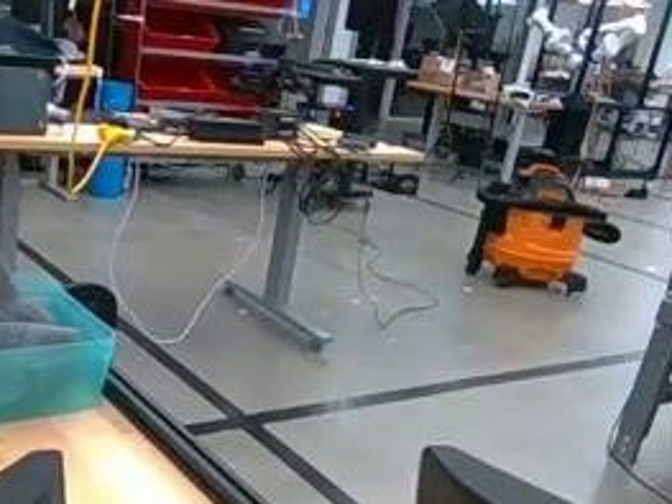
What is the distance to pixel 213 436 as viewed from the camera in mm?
2435

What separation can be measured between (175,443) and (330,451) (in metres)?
1.926

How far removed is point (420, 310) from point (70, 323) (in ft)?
10.741

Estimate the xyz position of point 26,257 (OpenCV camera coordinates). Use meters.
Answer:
(-1.444, 0.013, 3.692)

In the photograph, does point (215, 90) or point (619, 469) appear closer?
point (619, 469)

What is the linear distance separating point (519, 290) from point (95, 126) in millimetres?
2635

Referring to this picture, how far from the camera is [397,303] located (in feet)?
13.011

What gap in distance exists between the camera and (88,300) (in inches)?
33.26

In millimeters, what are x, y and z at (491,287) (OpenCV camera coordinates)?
(762, 194, 4459)

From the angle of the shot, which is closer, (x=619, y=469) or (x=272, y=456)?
(x=272, y=456)

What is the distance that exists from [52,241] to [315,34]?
2.649m

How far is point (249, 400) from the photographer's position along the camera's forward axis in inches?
106.89

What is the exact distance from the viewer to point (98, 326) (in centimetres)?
69.9

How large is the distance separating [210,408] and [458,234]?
10.312 feet

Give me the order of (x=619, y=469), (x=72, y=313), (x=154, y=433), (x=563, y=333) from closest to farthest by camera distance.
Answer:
1. (x=154, y=433)
2. (x=72, y=313)
3. (x=619, y=469)
4. (x=563, y=333)

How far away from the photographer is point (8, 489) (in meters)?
0.082

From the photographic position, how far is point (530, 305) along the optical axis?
168.54 inches

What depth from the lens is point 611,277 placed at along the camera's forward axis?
506.0 cm

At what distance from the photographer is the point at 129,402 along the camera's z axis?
68.6 cm

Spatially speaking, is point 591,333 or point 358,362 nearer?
point 358,362

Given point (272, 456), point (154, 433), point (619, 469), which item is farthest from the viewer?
point (619, 469)

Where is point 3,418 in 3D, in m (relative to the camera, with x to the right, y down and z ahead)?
(-0.270, 0.134, 0.627)

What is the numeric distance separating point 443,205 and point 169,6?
2291 millimetres
